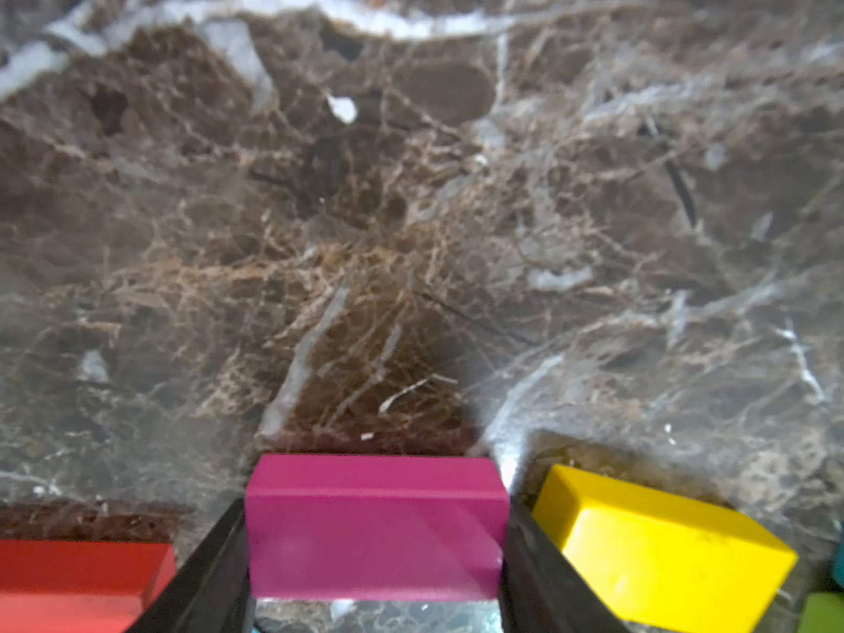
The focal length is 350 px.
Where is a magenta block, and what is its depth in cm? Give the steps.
Pixel: (362, 528)
Edge pixels: (247, 526), (505, 529)
Apparent size = sqrt((505 - 247)^2 + (529 - 526)^2) = 258 px
Actual size ≈ 5.9 cm
Distance from the camera = focal length * actual size / apparent size = 350 * 5.9 / 258 = 8.0 cm
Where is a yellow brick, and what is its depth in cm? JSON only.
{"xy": [681, 563], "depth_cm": 8.6}
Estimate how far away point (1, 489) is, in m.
0.094
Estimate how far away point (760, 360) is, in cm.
9.1
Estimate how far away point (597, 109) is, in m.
0.077
